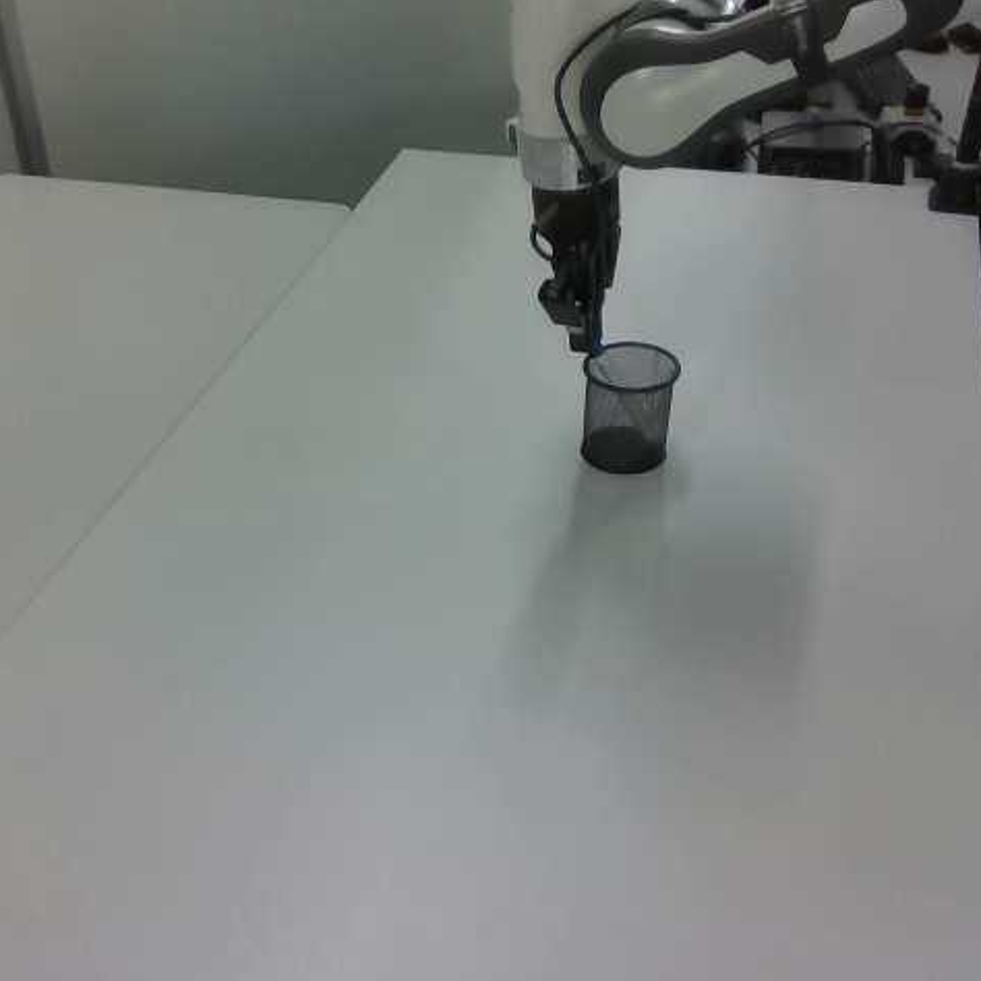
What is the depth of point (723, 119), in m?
0.900
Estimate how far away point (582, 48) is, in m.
0.984
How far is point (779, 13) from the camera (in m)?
0.855
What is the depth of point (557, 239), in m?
1.101
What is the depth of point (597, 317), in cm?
119.0
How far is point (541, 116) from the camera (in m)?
1.031
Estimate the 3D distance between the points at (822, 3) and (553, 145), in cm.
24.8
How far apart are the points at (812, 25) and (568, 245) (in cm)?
29.5
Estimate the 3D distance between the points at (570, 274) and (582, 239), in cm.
3.4
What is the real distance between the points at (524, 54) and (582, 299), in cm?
23.7
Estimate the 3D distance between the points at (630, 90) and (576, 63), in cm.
10.7
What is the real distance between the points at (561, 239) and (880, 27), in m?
0.320
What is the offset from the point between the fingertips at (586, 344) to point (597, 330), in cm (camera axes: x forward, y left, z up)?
-0.6, -0.9, 1.3
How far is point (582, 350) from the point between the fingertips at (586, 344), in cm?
2.2
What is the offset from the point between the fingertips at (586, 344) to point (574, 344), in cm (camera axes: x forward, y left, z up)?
-1.9, 1.6, -0.2
